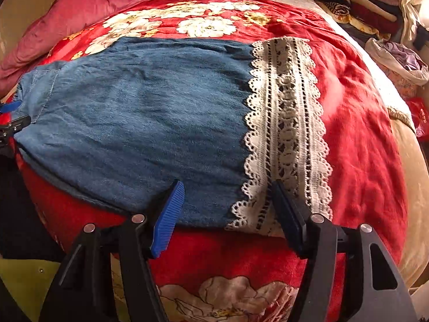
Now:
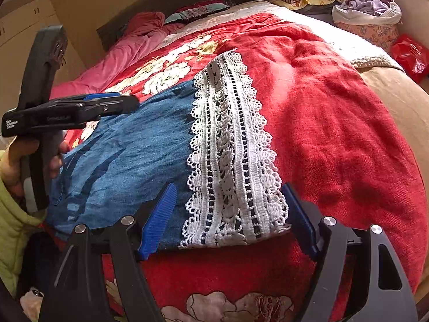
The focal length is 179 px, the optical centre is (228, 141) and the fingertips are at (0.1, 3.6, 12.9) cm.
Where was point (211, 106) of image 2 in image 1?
[274, 88]
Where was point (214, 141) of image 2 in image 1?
[275, 131]
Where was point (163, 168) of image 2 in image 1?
[209, 133]
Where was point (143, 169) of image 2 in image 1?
[174, 116]
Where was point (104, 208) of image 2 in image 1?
[111, 152]
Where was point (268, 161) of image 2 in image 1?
[325, 175]
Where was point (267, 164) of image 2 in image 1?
[324, 177]
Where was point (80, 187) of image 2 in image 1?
[73, 110]
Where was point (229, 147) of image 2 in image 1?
[293, 147]
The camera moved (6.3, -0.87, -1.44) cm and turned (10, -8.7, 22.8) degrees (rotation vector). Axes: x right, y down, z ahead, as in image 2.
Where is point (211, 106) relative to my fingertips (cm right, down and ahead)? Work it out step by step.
Same point in image 1: (274, 88)
Lens distortion: small
Without the rotation = (274, 88) rotated by (-10, 8.7, -22.8) degrees = (282, 100)
Parallax in x = 282 − 211 = 71 px
Pixels from centre = 282 − 228 = 54 px
Depth = (focal length × move right − pixels from centre × move ahead) / parallax = (179 × 6.3 − 54 × (-1.44)) / 71 = (1127.7 − (-77.76)) / 71 = 1205.46 / 71 = 17.0 cm
Right of the camera = (x − centre x) × depth / focal length = (211 − 228) × 17.0 / 179 = -1.6 cm
Down from the camera = (y − centre y) × depth / focal length = (106 − 141) × 17.0 / 179 = -3.3 cm
From the fingertips = (right, down, depth) − fingertips = (-1.6, -3.3, 17.0) − (0.1, 3.6, 12.9) = (-1.7, -6.9, 4.1) cm
Between the fingers? no
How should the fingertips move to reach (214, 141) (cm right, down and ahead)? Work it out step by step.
Same point in image 1: (275, 131)
Lens distortion: small
Without the rotation = (275, 131) rotated by (-10, 8.7, -22.8) degrees = (303, 138)
Parallax in x = 303 − 214 = 89 px
Pixels from centre = 303 − 228 = 75 px
Depth = (focal length × move right − pixels from centre × move ahead) / parallax = (179 × 6.3 − 75 × (-1.44)) / 89 = (1127.7 − (-108)) / 89 = 1235.7 / 89 = 13.9 cm
Right of the camera = (x − centre x) × depth / focal length = (214 − 228) × 13.9 / 179 = -1.1 cm
Down from the camera = (y − centre y) × depth / focal length = (141 − 141) × 13.9 / 179 = 0.0 cm
From the fingertips = (right, down, depth) − fingertips = (-1.1, 0.0, 13.9) − (0.1, 3.6, 12.9) = (-1.2, -3.6, 1.0) cm
Between the fingers? no
